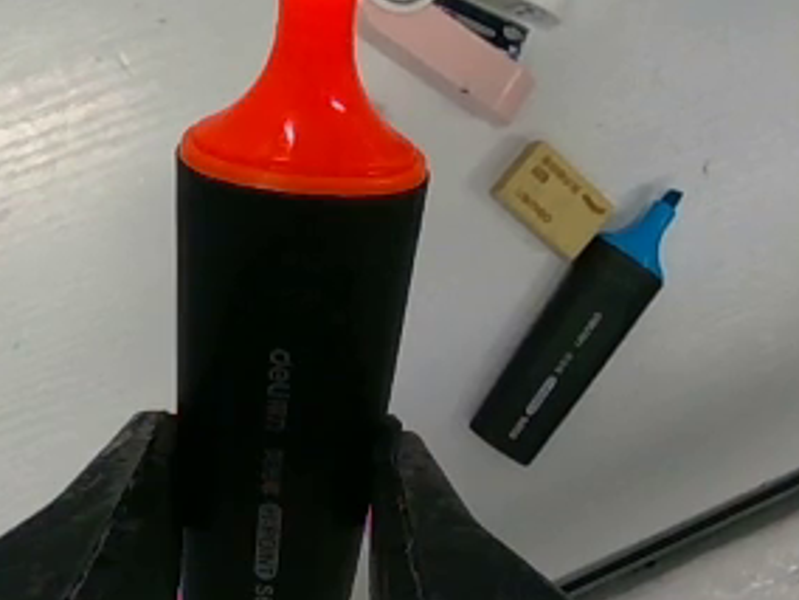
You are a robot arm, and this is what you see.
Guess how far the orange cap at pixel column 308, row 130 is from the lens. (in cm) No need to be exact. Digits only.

12

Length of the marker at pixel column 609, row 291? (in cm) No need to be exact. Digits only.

10

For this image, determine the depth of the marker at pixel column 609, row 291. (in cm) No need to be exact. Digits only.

34

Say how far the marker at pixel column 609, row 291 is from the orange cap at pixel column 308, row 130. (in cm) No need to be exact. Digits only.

24

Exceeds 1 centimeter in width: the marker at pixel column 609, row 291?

yep

